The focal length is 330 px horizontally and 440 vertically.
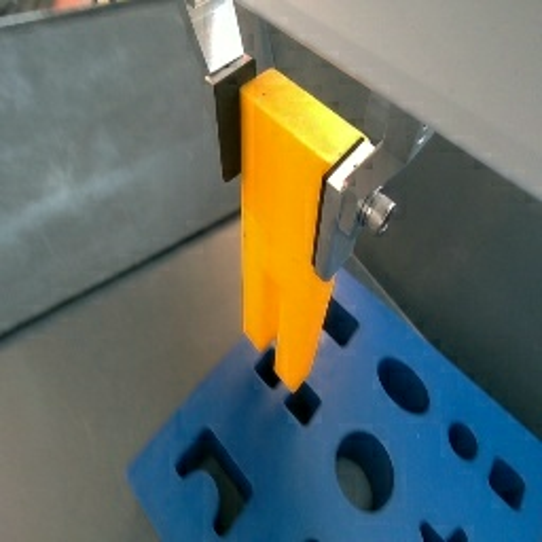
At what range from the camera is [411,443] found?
0.248 m

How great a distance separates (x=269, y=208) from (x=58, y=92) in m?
0.311

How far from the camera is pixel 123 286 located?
0.362 meters

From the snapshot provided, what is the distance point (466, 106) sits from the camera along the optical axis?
6.6 cm

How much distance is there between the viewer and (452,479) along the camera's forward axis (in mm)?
237

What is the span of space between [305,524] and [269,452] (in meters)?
0.042

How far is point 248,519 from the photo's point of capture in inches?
8.51

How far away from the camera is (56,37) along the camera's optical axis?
0.341 meters

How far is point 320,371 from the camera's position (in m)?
0.274

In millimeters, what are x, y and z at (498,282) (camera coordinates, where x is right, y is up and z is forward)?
(211, -8, 295)

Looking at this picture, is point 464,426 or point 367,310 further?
point 367,310

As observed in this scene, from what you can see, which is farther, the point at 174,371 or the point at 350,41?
the point at 174,371

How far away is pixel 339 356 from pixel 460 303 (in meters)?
0.139

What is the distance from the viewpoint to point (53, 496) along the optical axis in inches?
10.20

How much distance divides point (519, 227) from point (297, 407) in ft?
0.724

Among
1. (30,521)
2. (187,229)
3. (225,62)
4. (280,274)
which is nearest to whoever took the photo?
(225,62)

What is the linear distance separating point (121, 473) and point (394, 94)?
0.291 m

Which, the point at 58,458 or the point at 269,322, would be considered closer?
the point at 269,322

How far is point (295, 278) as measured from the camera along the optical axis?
0.534 feet

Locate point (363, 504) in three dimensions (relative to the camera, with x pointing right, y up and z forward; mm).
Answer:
(80, -143, 266)

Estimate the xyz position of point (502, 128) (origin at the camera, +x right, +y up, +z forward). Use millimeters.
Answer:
(46, 21, 63)

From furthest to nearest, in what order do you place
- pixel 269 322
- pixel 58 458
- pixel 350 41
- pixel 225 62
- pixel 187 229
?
1. pixel 187 229
2. pixel 58 458
3. pixel 269 322
4. pixel 225 62
5. pixel 350 41

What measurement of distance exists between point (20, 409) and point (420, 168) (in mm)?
410
